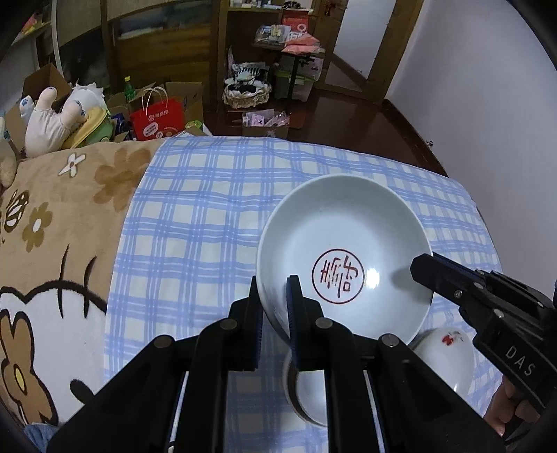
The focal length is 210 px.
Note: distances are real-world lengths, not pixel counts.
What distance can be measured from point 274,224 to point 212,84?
1266 millimetres

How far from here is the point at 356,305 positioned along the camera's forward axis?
0.462 ft

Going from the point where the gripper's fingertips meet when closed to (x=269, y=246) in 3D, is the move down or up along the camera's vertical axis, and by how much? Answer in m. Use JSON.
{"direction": "up", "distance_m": 0.024}

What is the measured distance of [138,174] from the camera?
0.317 meters

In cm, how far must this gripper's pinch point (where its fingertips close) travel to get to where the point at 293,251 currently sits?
2.4

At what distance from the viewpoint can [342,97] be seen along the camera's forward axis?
1.658m

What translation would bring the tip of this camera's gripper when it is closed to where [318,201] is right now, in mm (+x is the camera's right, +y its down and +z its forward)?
(28, -51, 7)

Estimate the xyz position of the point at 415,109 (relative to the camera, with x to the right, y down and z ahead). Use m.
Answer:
(1.199, -1.009, 1.345)

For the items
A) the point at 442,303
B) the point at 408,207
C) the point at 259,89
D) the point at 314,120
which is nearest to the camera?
the point at 408,207

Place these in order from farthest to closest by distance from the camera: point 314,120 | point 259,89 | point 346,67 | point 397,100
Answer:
point 346,67, point 397,100, point 314,120, point 259,89

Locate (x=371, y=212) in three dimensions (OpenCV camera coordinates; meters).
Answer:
(0.068, -0.010, 0.142)

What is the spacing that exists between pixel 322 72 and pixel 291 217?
6.372 ft

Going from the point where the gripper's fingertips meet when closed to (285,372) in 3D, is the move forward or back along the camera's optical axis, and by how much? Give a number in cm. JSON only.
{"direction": "forward", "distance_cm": 3.1}

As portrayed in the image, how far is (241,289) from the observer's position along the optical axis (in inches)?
9.93

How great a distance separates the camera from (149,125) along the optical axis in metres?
0.711

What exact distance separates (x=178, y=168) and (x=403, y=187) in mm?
441

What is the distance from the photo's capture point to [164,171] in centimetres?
33.0

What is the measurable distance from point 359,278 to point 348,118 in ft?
5.326

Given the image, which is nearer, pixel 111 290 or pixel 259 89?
pixel 111 290

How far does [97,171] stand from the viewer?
31.6 cm

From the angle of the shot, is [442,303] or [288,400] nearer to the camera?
[288,400]

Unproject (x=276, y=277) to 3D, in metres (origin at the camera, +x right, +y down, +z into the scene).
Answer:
(0.001, 0.031, 0.128)

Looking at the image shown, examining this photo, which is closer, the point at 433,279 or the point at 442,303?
the point at 433,279

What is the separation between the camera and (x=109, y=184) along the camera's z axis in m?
0.305

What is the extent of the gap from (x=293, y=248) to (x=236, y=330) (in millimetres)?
75

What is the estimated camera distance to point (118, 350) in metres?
0.180

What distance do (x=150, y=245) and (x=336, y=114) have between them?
1.592 metres
